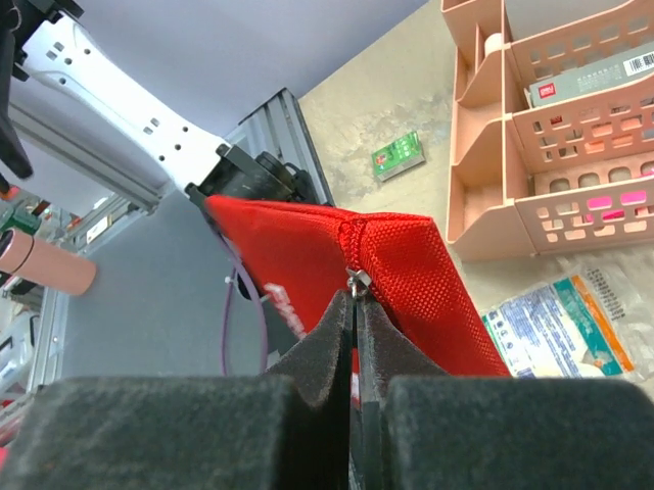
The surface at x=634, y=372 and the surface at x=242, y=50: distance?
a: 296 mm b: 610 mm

b

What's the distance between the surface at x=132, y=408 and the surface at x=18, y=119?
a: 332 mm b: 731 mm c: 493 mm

b

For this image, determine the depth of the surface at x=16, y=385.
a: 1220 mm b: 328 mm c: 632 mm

a

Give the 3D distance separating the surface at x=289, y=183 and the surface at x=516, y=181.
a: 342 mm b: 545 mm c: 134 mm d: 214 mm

d

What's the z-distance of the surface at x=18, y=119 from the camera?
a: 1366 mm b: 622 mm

b

